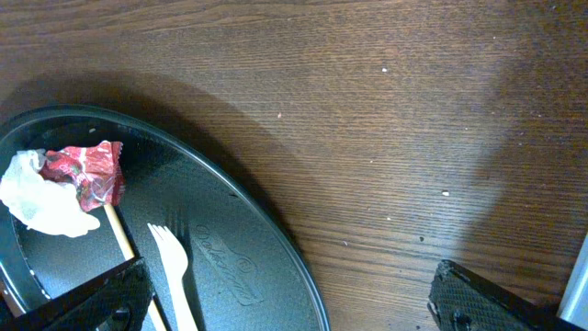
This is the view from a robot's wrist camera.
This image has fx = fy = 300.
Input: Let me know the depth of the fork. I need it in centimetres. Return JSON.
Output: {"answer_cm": 25.3}
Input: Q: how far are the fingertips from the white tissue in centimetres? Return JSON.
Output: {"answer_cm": 25.1}
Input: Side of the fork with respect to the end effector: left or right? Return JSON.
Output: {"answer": "left"}
